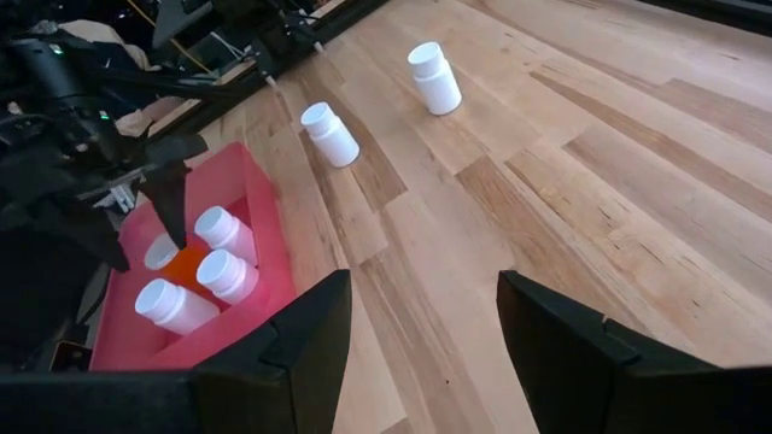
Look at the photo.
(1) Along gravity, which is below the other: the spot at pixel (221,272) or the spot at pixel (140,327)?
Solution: The spot at pixel (140,327)
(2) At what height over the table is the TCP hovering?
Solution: 18.4cm
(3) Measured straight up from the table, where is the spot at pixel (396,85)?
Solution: 0.0cm
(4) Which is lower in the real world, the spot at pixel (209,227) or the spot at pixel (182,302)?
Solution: The spot at pixel (182,302)
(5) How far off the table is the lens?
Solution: 27.6cm
